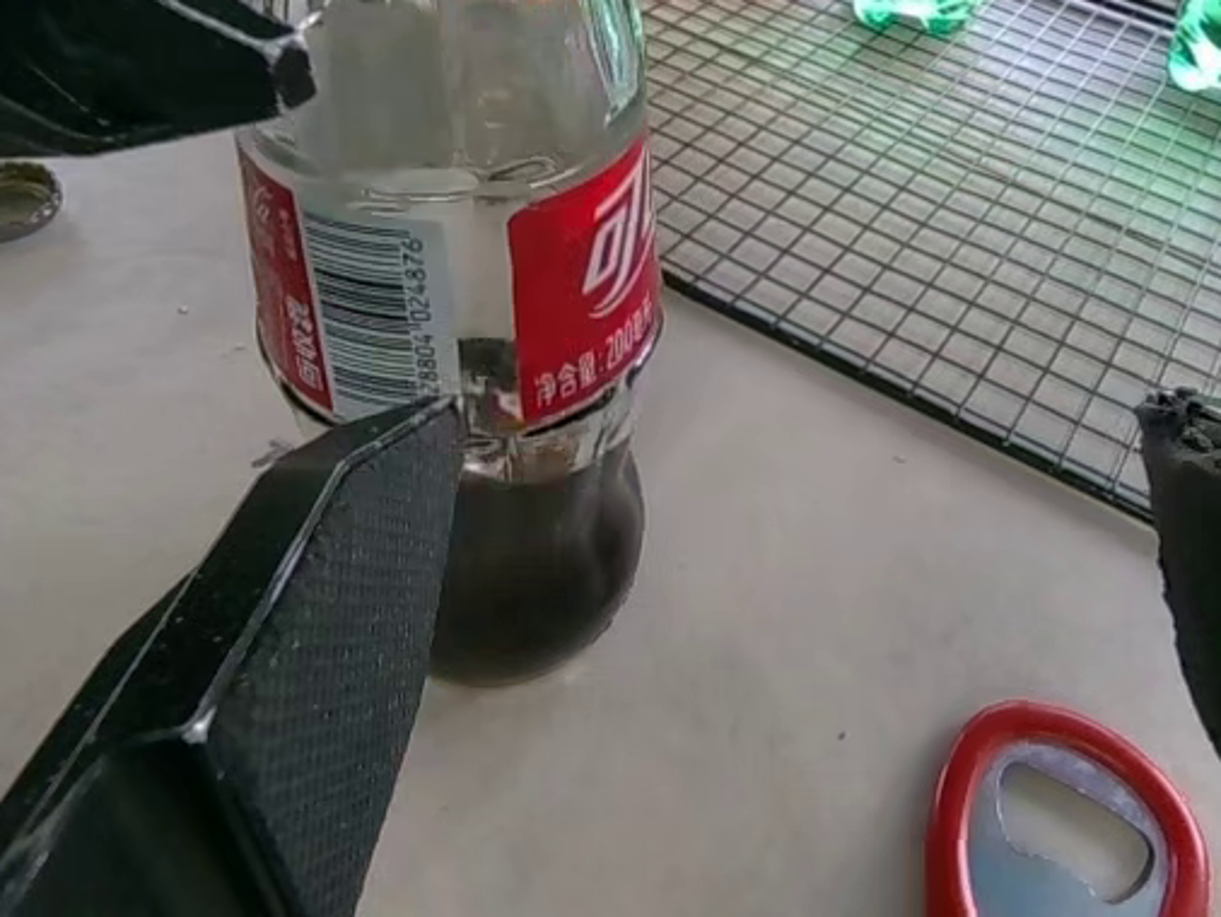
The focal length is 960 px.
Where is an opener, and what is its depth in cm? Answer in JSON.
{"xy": [1070, 848], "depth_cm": 15.8}
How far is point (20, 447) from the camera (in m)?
0.194
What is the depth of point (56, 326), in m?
0.218
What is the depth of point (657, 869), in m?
0.151
